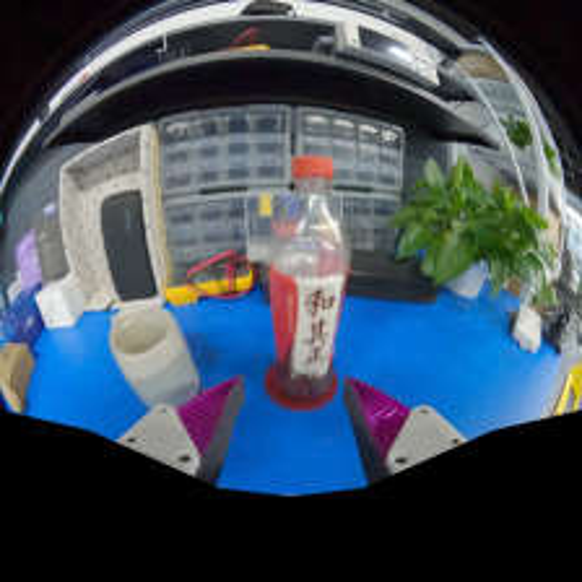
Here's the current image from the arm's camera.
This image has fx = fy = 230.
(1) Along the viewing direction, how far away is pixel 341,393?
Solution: ~0.242 m
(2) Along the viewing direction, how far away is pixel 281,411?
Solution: ~0.221 m
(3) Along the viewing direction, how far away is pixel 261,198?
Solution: ~0.399 m
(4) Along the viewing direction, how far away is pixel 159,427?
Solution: ~0.073 m
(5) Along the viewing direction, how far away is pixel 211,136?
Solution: ~0.351 m
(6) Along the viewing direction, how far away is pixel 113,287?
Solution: ~0.421 m
